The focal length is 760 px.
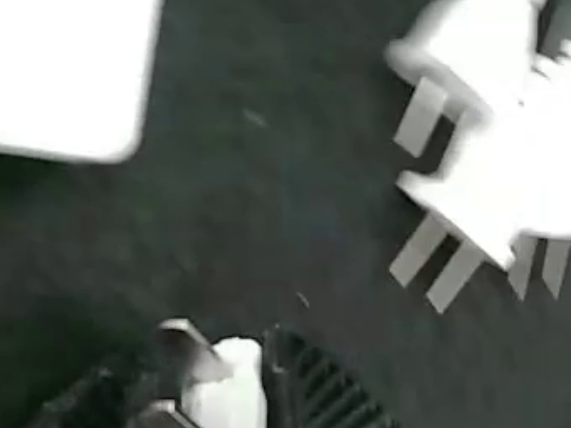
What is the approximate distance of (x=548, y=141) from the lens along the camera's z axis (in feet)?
0.538

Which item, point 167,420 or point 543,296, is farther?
point 543,296

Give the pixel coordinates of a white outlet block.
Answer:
(15, 4)

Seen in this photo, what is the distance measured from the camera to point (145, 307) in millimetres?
127

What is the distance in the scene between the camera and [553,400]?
20.0 centimetres

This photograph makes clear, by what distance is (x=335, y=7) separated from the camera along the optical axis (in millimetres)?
140

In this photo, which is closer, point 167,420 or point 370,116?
point 167,420

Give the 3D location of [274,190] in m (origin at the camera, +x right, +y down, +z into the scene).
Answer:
(-0.002, -0.004, 0.139)

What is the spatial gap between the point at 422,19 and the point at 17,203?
0.086 m

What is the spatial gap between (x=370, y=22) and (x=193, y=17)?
0.037 meters

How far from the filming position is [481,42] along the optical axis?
147mm

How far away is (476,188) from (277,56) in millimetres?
49

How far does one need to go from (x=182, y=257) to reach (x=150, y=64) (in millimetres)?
32

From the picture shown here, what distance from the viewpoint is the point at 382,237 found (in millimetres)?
156

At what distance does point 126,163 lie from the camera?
121mm

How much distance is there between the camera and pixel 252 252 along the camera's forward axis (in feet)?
0.452

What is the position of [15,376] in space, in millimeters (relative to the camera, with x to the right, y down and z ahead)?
(-41, 25, 116)

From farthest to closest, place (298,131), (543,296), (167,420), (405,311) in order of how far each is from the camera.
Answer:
(543,296) > (405,311) > (298,131) > (167,420)
